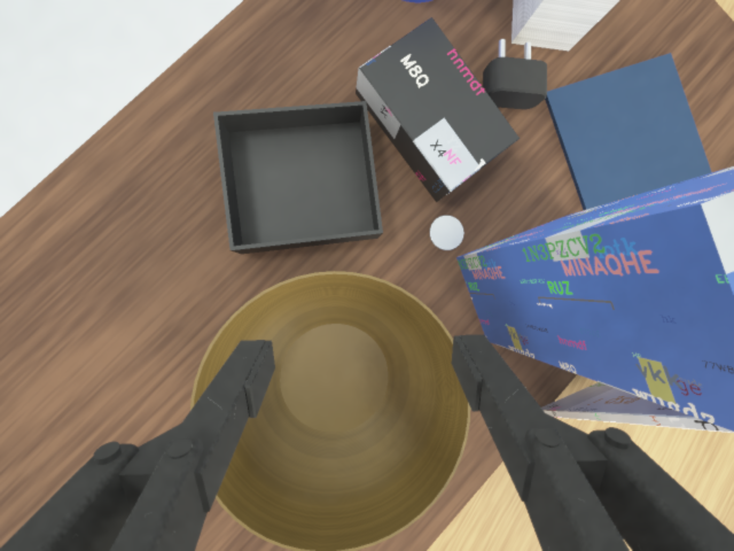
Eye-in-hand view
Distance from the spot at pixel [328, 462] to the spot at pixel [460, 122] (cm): 23 cm
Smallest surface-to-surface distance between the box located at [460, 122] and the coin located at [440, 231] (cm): 1 cm
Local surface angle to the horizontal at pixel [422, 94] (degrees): 0°
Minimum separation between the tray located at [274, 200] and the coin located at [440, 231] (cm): 4 cm
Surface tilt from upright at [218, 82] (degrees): 90°
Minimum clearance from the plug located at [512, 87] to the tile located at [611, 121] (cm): 1 cm
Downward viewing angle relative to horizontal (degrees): 84°
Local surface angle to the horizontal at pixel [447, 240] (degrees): 0°
